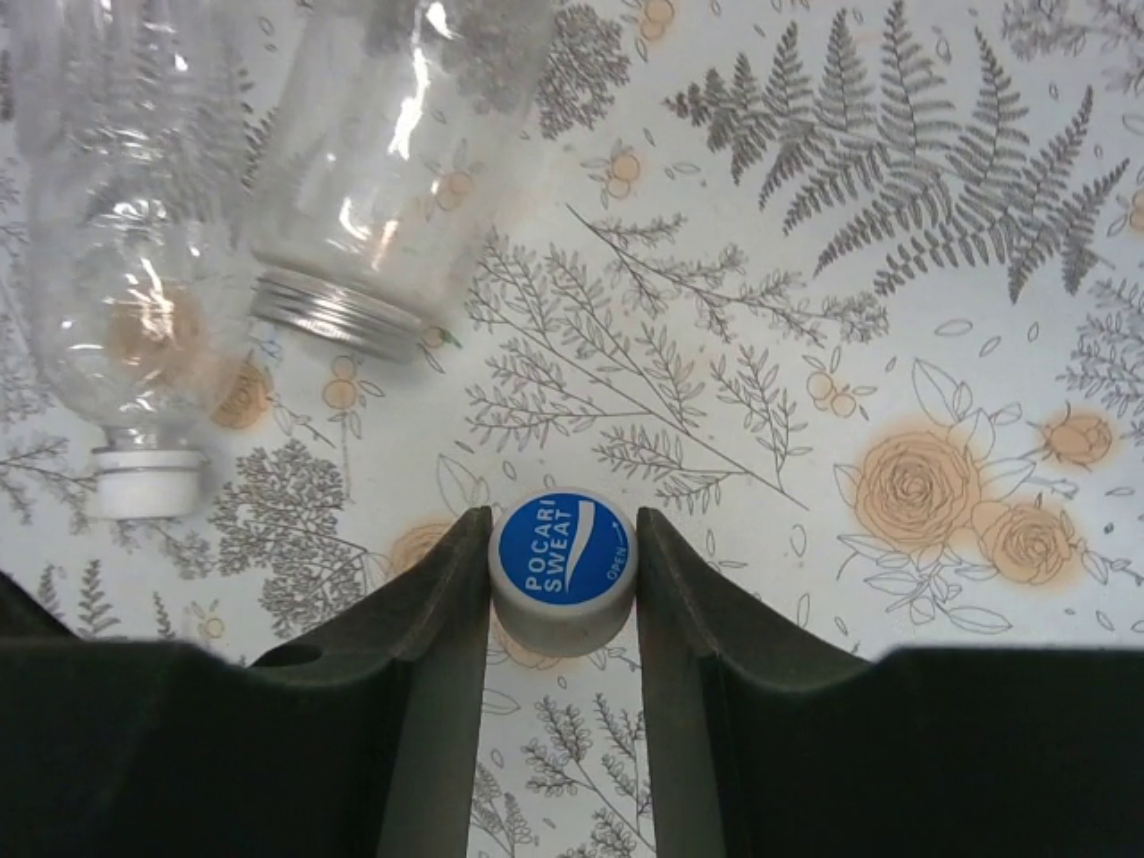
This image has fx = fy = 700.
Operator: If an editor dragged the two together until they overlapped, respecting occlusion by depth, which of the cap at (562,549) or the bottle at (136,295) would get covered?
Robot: the bottle
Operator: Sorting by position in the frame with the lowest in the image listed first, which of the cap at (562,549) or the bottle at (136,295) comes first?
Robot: the cap
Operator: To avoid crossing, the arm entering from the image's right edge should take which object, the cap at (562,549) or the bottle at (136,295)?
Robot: the cap
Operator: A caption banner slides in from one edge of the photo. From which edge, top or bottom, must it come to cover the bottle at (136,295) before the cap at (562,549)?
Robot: top
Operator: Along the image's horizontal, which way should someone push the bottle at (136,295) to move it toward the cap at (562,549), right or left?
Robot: right
